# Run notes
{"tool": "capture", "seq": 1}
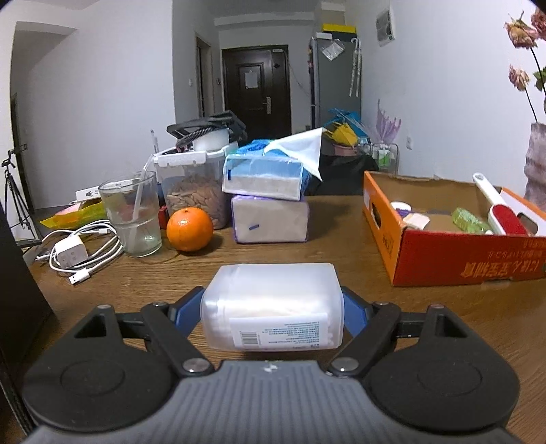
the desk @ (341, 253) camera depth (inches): 12.6
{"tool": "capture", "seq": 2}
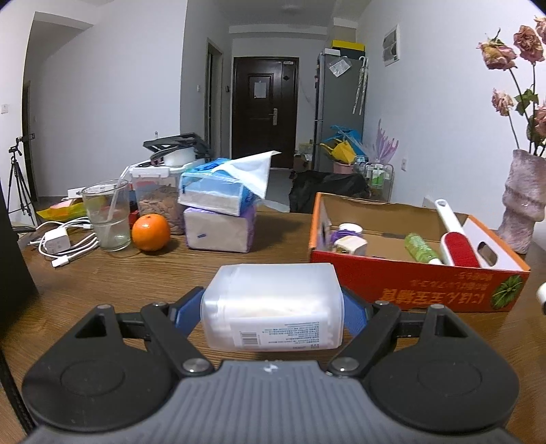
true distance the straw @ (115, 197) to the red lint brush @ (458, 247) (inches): 21.5
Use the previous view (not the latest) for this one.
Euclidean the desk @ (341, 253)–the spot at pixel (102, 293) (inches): 12.1
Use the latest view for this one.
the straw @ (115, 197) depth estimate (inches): 13.8
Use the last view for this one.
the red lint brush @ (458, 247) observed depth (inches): 12.5
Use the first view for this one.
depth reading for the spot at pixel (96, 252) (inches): 13.3
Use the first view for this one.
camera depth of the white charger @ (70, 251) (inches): 11.4
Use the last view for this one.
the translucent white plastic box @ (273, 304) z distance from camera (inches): 4.9
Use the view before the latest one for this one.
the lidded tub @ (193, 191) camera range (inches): 14.5
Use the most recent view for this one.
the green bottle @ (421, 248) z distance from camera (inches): 14.2
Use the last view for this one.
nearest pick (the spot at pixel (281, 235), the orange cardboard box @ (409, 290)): orange cardboard box @ (409, 290)
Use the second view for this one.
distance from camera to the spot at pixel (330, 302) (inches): 4.8
